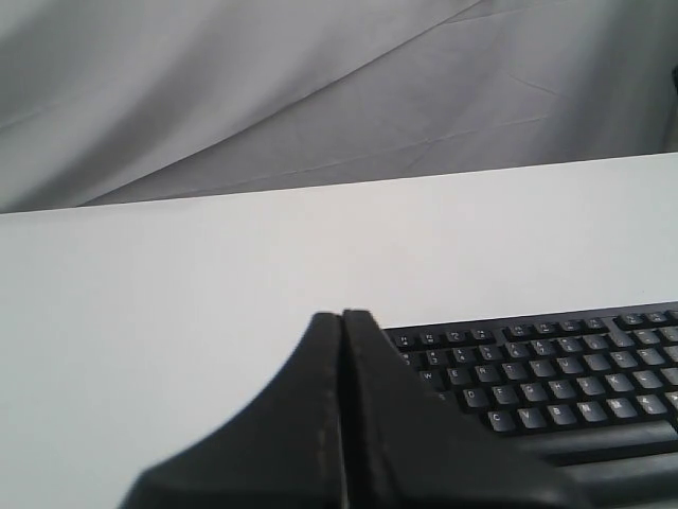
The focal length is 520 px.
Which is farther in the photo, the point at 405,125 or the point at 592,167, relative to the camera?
the point at 405,125

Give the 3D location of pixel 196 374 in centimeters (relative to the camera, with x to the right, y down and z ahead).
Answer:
(-10.4, 10.7, 38.8)

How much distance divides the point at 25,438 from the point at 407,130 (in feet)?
2.833

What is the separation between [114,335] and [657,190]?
0.582m

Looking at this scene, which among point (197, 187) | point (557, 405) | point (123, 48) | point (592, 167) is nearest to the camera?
point (557, 405)

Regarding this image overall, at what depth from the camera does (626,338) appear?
0.369 meters

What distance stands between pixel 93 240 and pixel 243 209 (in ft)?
0.523

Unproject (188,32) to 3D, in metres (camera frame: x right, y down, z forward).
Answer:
(-0.243, -0.324, 0.859)

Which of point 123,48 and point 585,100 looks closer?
point 123,48

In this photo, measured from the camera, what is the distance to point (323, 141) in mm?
1032

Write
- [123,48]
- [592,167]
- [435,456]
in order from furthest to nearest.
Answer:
[123,48]
[592,167]
[435,456]

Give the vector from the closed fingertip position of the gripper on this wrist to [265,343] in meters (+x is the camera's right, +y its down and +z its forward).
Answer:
(-0.058, 0.057, 0.294)

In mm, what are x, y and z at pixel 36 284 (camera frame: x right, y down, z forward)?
(-282, 50, 495)

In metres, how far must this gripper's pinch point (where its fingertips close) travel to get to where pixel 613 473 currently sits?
0.258

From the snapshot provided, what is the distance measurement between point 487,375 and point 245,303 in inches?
8.44

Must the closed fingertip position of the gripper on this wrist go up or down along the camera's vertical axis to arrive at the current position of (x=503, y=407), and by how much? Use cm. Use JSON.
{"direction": "down", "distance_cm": 7.8}

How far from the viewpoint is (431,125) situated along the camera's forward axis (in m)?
1.062

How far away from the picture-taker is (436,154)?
3.591 ft

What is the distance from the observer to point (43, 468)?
0.324 m

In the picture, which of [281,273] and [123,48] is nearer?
[281,273]

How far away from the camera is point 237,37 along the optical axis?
88.5cm

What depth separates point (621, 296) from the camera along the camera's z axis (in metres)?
0.446

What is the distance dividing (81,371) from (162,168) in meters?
0.652

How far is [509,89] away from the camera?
3.431 feet

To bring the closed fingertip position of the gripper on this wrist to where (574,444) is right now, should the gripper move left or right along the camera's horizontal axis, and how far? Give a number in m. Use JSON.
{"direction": "right", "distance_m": 0.136}

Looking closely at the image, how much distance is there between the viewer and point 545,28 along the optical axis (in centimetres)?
98.5

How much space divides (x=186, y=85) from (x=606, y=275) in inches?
28.71
